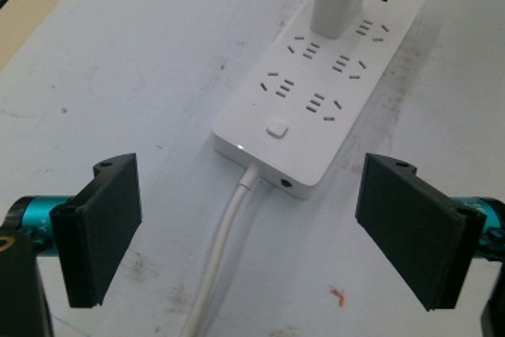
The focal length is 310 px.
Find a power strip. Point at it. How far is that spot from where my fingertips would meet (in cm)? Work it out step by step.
Where the fingertips would meet: at (247, 188), depth ~ 11.4 cm
Power strip: at (284, 122), depth ~ 21.6 cm
Ahead = object depth - fingertip depth = 21.6 - 11.4 = 10.2 cm
Right of the fingertips ~ 3.5 cm
Down from the fingertips ~ -4.0 cm
Total distance = sqrt(ahead**2 + right**2 + down**2) = sqrt(10.2**2 + 3.5**2 + (-4.0)**2) = 11.5 cm
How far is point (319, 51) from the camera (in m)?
0.240
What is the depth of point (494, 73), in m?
0.252
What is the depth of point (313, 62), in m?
0.236
